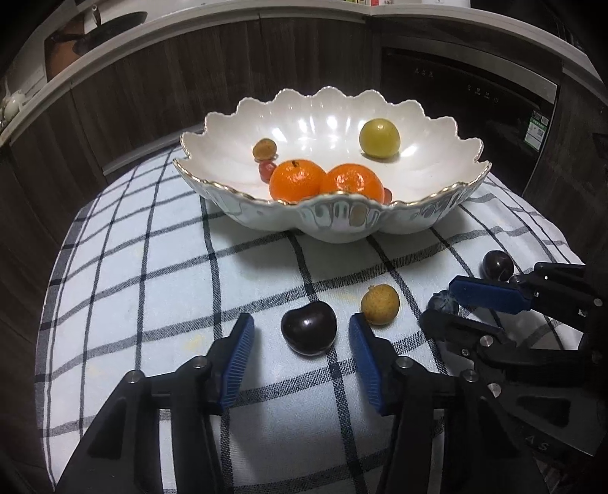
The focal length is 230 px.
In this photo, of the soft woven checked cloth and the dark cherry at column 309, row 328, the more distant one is the soft woven checked cloth.
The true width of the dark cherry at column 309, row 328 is 2.7 centimetres.
